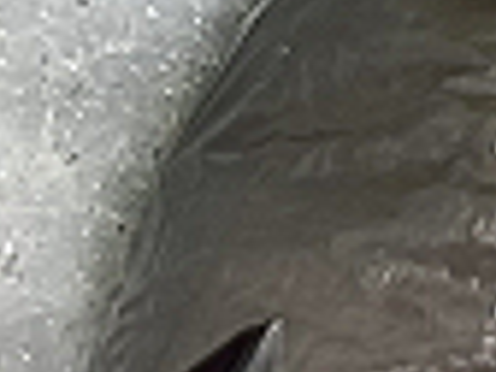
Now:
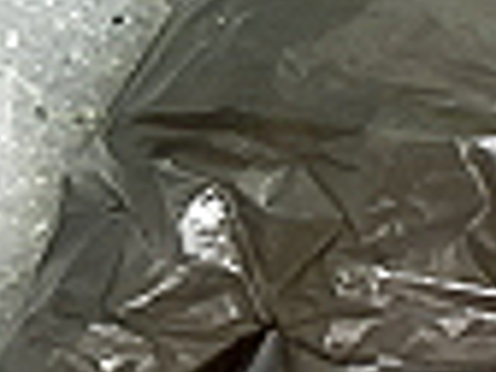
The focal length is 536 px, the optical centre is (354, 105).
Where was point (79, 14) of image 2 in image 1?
[136, 155]
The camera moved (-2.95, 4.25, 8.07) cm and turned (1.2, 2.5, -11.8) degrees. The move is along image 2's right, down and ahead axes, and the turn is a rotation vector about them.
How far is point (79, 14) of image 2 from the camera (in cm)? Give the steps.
Same point in image 1: (136, 155)
Lens distortion: small
Without the rotation = (136, 155) rotated by (-1.2, -2.5, 11.8) degrees = (101, 118)
Parallax in y = 118 − 14 = 104 px
Pixels from centre = 118 − 105 = 13 px
Depth = (focal length × move down − pixels from centre × move ahead) / parallax = (536 × 4.25 − 13 × 8.07) / 104 = (2278 − 104.91) / 104 = 2173.09 / 104 = 20.9 cm
